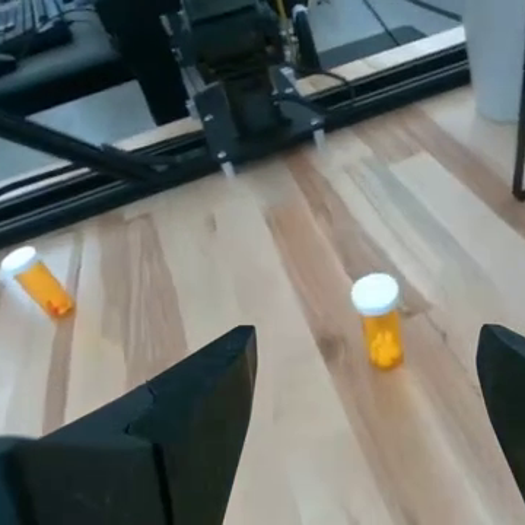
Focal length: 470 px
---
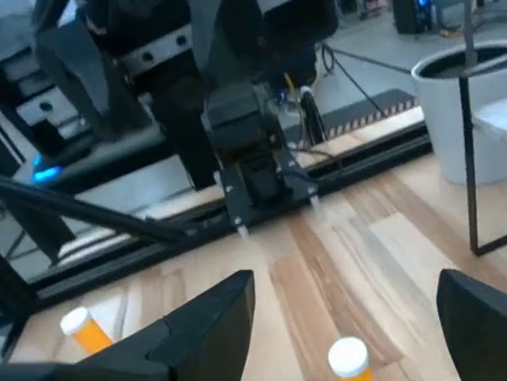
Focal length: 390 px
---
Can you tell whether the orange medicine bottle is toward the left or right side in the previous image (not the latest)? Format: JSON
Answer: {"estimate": "right"}
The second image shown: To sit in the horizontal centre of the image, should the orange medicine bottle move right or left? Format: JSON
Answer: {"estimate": "left"}
